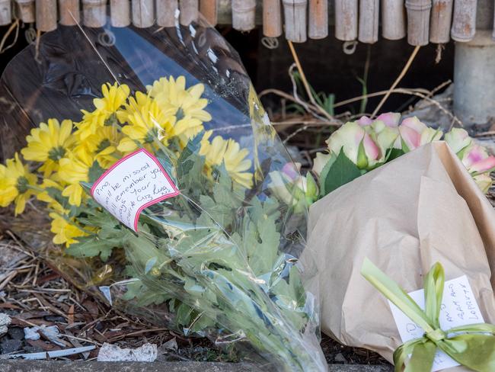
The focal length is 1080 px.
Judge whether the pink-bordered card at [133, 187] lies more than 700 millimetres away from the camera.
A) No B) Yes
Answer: B
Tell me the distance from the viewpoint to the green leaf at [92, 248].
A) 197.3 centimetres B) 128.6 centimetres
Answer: B
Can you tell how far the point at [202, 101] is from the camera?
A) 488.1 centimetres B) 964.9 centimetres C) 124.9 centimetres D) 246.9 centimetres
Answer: C
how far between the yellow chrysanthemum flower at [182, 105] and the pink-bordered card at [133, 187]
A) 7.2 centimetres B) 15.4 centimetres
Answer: B
